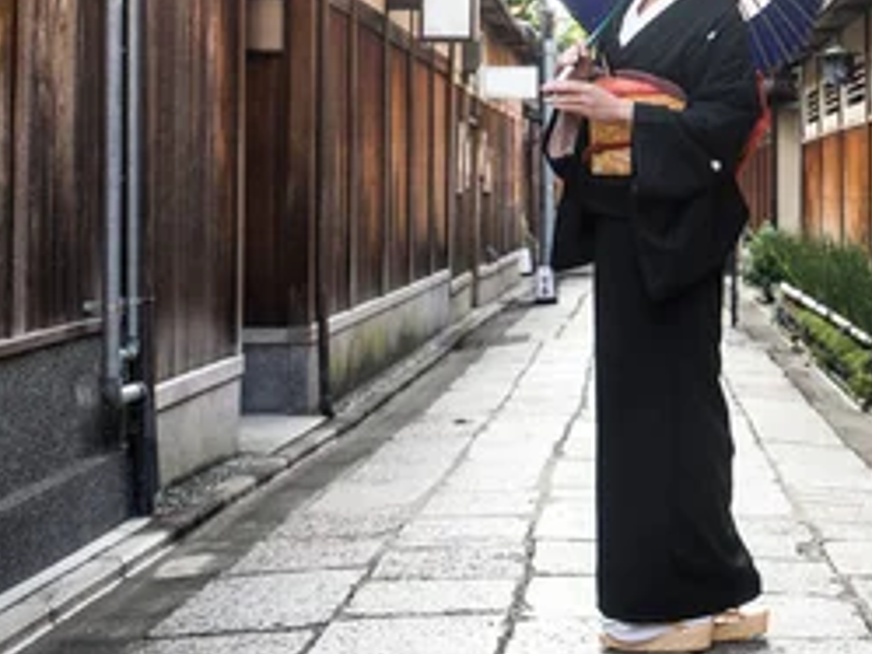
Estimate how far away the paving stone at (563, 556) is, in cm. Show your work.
Endpoints: (533, 555), (595, 559)
Actual span ~ 25.1 cm
Span in the image = sqrt((595 - 533)**2 + (559 - 555)**2) = 62 px
Focal length ~ 1940 px
Distance = focal length * actual span / span in the image = 1940 * 25.1 / 62 = 785.4 cm
